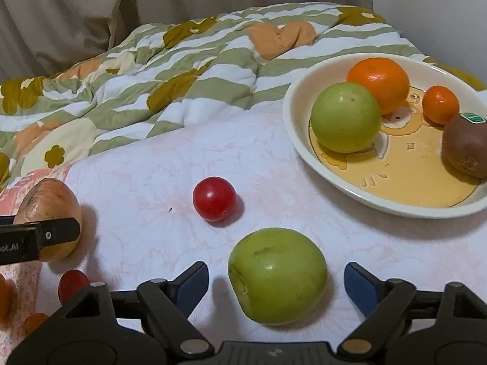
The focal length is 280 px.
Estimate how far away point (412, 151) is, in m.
0.207
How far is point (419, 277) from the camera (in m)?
0.155
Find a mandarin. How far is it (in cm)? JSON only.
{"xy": [440, 103], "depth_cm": 20.2}
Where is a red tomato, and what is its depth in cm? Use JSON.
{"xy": [214, 198], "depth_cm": 18.4}
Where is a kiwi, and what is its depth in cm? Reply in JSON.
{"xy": [471, 145], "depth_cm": 16.1}
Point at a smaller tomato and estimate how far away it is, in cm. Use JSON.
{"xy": [73, 284], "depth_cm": 15.7}
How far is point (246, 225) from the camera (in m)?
0.193
